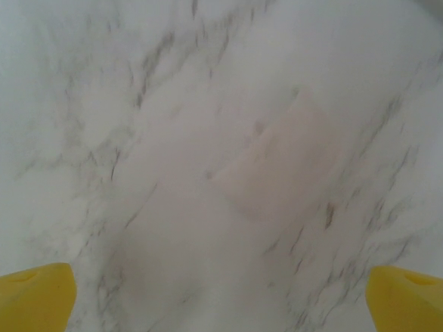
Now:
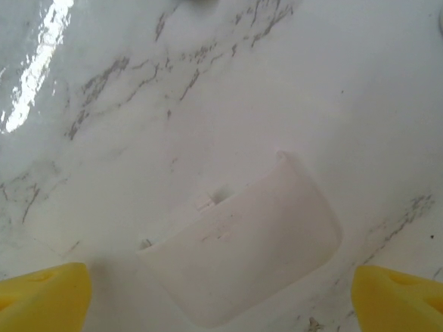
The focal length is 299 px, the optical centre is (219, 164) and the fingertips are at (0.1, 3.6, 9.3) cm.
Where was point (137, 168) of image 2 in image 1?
[192, 120]
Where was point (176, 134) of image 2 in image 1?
[218, 87]
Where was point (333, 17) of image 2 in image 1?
out of view
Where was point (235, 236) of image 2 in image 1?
[276, 153]
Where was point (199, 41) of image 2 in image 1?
[225, 12]
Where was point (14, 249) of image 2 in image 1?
[109, 201]
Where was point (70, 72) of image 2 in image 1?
[130, 54]
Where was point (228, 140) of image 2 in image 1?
[257, 84]
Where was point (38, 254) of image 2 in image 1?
[127, 201]
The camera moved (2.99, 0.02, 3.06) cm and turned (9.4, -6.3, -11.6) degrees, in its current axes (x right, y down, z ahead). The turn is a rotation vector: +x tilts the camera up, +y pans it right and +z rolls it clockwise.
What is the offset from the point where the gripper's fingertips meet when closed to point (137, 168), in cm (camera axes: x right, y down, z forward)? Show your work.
In image 1: (192, 120)
Lens distortion: small
With the camera's turn undone = (192, 120) rotated by (-9.4, 6.3, 11.6) degrees = (229, 168)
Parallax in x = 229 - 137 = 92 px
Pixels from centre = 229 - 219 = 10 px
Depth = (focal length · move right - pixels from centre · move ahead) / parallax = (299 · 2.99 - 10 · 3.06) / 92 = (894.01 - 30.6) / 92 = 863.41 / 92 = 9.4 cm
Right of the camera = (x - centre x) · depth / focal length = (137 - 219) · 9.4 / 299 = -2.6 cm
Down from the camera = (y - centre y) · depth / focal length = (168 - 164) · 9.4 / 299 = 0.1 cm
Offset = (right, down, depth) - fingertips = (-2.6, 0.1, 9.4) - (0.1, 3.6, 9.3) = (-2.7, -3.5, 0.1) cm
Between the fingers? no
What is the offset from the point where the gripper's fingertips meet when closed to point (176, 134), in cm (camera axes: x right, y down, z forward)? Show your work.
In image 1: (218, 87)
Lens distortion: small
With the camera's turn undone = (218, 87) rotated by (-9.4, 6.3, 11.6) degrees = (261, 142)
Parallax in x = 261 - 176 = 85 px
Pixels from centre = 261 - 219 = 42 px
Depth = (focal length · move right - pixels from centre · move ahead) / parallax = (299 · 2.99 - 42 · 3.06) / 85 = (894.01 - 128.52) / 85 = 765.49 / 85 = 9.0 cm
Right of the camera = (x - centre x) · depth / focal length = (176 - 219) · 9.0 / 299 = -1.3 cm
Down from the camera = (y - centre y) · depth / focal length = (134 - 164) · 9.0 / 299 = -0.9 cm
Offset = (right, down, depth) - fingertips = (-1.3, -0.9, 9.0) - (0.1, 3.6, 9.3) = (-1.4, -4.5, -0.3) cm
Between the fingers? no
